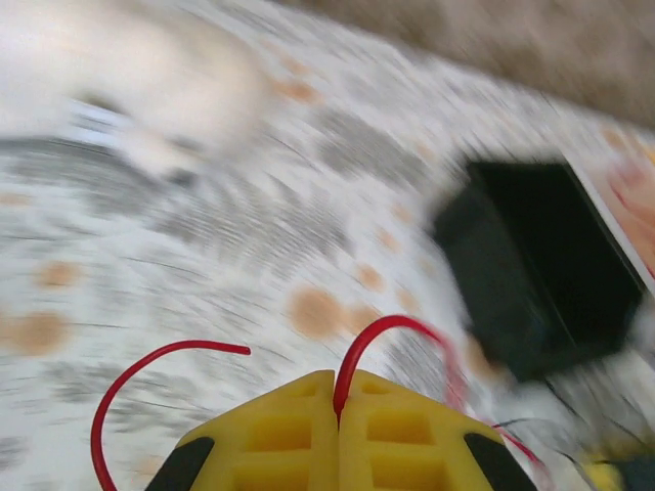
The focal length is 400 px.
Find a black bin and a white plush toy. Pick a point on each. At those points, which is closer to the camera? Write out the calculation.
Black bin: at (551, 291), depth ≈ 37.6 cm
White plush toy: at (189, 86), depth ≈ 24.6 cm
Comparison: 24.6 < 37.6
Closer: white plush toy
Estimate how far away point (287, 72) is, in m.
0.423
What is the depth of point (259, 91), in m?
0.282
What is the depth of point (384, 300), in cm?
32.3
